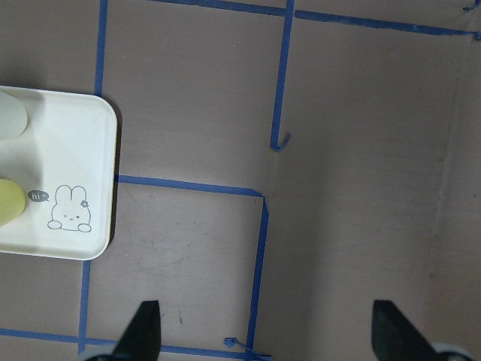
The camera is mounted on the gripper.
Prompt: Work out how far the gripper fingertips are from the cup at (12, 195). Tell me briefly.
Response: 0.418m from the fingertips.

